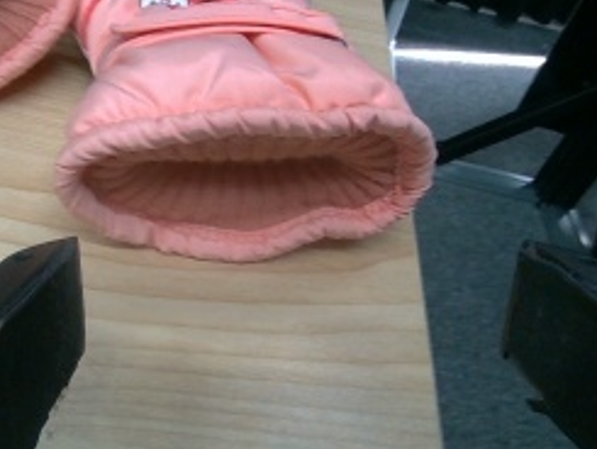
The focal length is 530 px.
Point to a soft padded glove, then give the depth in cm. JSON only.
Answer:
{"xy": [237, 108], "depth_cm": 12.1}

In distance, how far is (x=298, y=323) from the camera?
144mm

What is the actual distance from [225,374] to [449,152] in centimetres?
118.5

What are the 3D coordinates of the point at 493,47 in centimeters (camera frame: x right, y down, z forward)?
(65.1, -59.6, 188.8)

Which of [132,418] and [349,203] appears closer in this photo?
[132,418]

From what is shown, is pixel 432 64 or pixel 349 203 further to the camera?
pixel 432 64

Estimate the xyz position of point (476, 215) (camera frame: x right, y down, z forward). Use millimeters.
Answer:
(382, -17, 1200)

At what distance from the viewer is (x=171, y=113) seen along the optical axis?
0.121 m

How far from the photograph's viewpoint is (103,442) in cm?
11.0

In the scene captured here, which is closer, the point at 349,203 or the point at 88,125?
the point at 88,125

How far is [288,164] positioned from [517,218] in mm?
1185

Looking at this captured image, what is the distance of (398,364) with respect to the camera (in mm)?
143

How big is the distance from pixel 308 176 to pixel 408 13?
1.954 meters

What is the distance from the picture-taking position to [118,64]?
0.449 feet

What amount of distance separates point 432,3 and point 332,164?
211.1cm

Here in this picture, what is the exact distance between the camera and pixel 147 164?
13.7 cm

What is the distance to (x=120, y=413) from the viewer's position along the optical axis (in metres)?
0.115

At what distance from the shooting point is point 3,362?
0.206 feet
